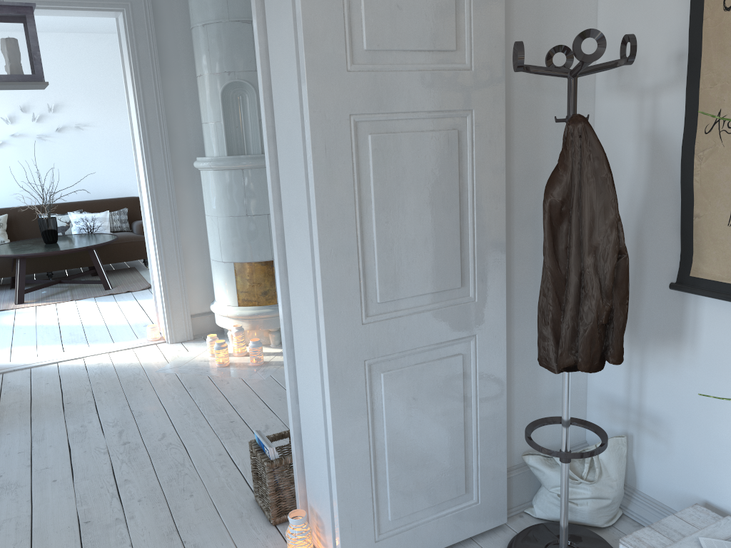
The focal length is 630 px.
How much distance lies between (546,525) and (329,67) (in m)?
1.71

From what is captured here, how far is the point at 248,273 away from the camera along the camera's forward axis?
434 cm

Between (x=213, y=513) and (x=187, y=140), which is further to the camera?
(x=187, y=140)

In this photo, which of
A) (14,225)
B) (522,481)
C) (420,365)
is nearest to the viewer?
(420,365)

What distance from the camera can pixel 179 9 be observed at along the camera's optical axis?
14.3 ft

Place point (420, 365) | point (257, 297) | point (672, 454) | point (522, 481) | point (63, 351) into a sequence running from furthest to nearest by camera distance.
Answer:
point (63, 351)
point (257, 297)
point (522, 481)
point (672, 454)
point (420, 365)

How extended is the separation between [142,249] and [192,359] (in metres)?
3.54

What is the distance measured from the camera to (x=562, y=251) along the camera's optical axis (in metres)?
1.79

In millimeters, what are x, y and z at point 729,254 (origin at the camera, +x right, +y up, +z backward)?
(1082, 93, -1883)

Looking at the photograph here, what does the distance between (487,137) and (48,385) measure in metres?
3.32

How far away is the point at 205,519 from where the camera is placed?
248 cm

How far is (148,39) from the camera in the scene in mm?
4265

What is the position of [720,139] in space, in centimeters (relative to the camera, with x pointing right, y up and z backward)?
(103, 42, -183)

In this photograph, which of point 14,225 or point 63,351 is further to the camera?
point 14,225

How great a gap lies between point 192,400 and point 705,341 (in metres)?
2.68

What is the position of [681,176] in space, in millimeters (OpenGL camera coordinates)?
(981, 339, -1966)

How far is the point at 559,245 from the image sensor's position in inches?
70.4

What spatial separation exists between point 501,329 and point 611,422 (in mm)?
676

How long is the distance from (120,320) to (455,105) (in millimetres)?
4338

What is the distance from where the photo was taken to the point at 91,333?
5.09 m

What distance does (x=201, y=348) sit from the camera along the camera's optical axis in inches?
179

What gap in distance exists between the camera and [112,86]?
25.7 ft

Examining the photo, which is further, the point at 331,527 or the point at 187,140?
the point at 187,140
